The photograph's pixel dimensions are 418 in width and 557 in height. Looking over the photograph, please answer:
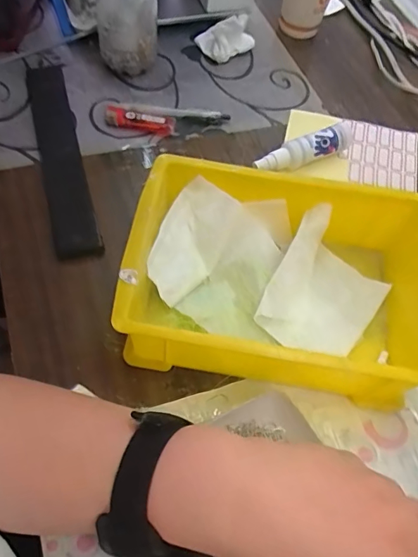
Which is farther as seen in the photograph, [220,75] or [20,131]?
[220,75]

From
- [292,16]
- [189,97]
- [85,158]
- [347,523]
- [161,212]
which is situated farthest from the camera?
[292,16]

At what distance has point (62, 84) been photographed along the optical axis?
55.0 cm

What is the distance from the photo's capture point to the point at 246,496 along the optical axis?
8.25 inches

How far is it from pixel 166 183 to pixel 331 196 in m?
0.146

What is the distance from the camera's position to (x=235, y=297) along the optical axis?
0.397 meters

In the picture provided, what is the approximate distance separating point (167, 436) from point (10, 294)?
228 millimetres

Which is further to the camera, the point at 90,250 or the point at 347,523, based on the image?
the point at 90,250

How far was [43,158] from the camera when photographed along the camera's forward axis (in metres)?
0.492

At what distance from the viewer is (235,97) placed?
58.4 cm

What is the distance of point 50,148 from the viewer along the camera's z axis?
0.496 metres

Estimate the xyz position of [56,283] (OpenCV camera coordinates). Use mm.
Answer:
(-138, 6, 401)

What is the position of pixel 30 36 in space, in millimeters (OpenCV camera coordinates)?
(-224, -298, 577)

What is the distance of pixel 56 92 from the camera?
21.24 inches

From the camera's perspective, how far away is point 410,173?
52.6 cm

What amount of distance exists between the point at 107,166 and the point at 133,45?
14.9 cm

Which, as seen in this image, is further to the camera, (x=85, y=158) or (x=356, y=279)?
(x=85, y=158)

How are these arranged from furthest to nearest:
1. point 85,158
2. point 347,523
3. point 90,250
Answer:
point 85,158 → point 90,250 → point 347,523

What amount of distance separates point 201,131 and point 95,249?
0.207 metres

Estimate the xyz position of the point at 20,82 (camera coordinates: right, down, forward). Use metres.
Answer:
(-0.222, -0.227, 0.539)

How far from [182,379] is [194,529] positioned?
164 millimetres

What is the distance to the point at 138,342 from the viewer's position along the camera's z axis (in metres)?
0.368

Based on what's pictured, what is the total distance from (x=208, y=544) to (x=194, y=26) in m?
0.617
